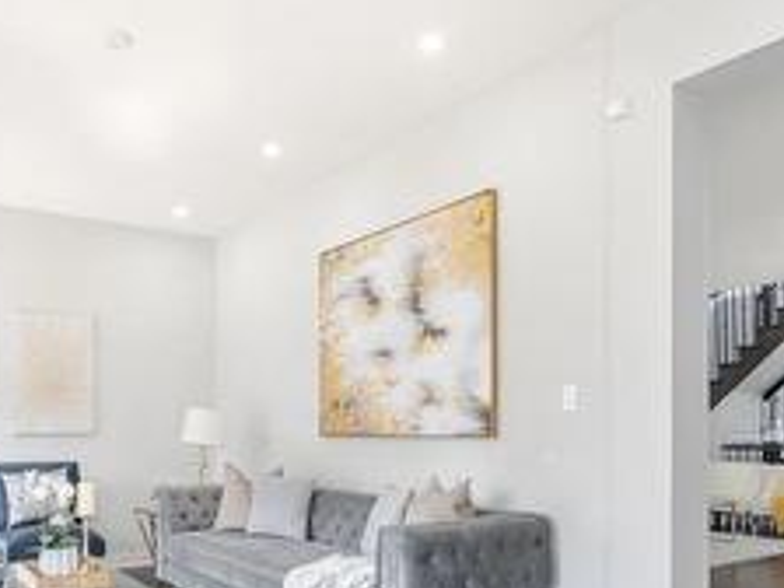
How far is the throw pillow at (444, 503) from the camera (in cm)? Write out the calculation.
Opposite edges: (402, 516), (476, 509)
Physical span ≈ 35.9 cm
Span in the image = √((476 - 402)² + (516 - 509)²) = 74 px
Focal length ≈ 740 px
Distance from the camera = focal length · physical span / span in the image = 740 · 35.9 / 74 = 359.0 cm
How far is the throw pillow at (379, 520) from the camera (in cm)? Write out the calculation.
Opposite edges: (399, 488), (366, 556)
Physical span ≈ 40.1 cm
Span in the image = √((399 - 366)² + (556 - 488)²) = 76 px
Distance from the camera = focal length · physical span / span in the image = 740 · 40.1 / 76 = 390.4 cm
